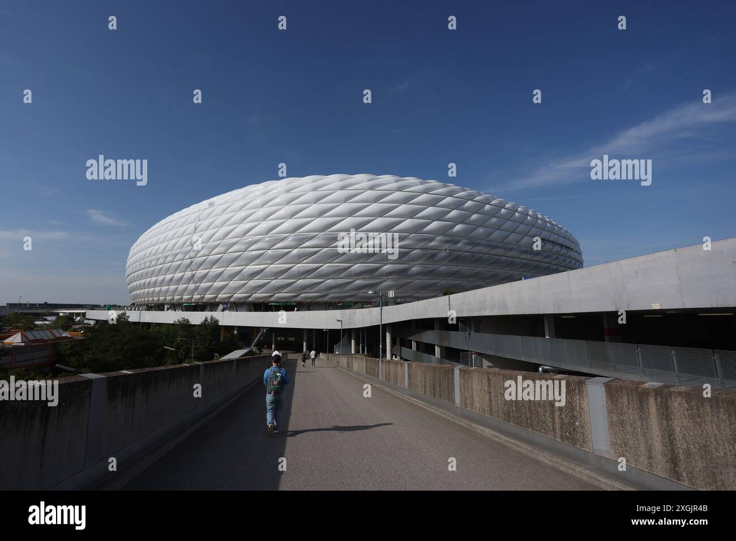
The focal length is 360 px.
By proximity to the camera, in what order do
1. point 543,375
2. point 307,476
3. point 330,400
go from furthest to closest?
point 330,400 > point 543,375 > point 307,476

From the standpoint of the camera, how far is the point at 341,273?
58438 millimetres

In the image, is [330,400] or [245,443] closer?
[245,443]

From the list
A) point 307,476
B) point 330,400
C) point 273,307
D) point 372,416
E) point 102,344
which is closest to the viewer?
point 307,476

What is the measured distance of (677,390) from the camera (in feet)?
12.9

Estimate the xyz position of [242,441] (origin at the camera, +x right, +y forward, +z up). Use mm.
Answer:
(-2324, 6707, -3163)

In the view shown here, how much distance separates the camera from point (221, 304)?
65.5 metres

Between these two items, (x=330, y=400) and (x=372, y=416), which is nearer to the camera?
(x=372, y=416)

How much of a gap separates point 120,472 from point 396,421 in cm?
551

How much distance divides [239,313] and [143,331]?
20.7 m

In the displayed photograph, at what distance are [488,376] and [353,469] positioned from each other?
4.12 m

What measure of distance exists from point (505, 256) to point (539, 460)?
62.4 meters

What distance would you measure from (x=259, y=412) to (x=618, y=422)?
27.4 ft

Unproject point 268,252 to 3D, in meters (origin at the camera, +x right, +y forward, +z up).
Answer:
(-16.53, 60.22, 3.06)

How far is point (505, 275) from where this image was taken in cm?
6397

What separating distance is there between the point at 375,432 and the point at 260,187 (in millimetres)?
65603

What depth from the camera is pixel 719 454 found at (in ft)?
11.4

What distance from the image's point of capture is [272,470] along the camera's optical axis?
16.3 ft

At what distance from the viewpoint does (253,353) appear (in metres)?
42.5

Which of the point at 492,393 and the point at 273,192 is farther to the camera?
the point at 273,192

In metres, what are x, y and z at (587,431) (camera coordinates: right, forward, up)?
(3.07, 5.05, -2.25)

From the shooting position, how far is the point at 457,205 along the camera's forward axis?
6206 cm

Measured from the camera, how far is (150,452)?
5.71m
